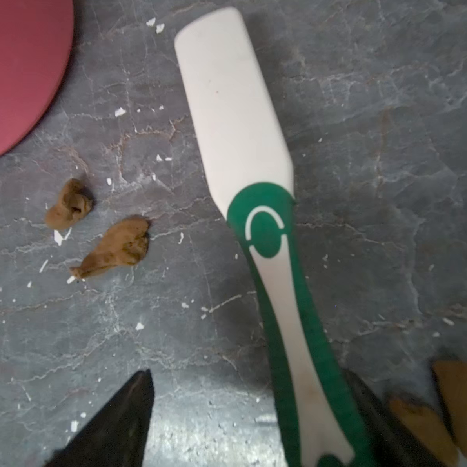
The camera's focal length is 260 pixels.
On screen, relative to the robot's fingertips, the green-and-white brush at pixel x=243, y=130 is higher.
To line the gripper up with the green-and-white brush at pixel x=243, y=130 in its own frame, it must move 0.07 m up.
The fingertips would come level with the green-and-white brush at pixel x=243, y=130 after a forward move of 0.06 m.
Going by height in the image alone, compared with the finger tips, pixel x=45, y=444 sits lower.
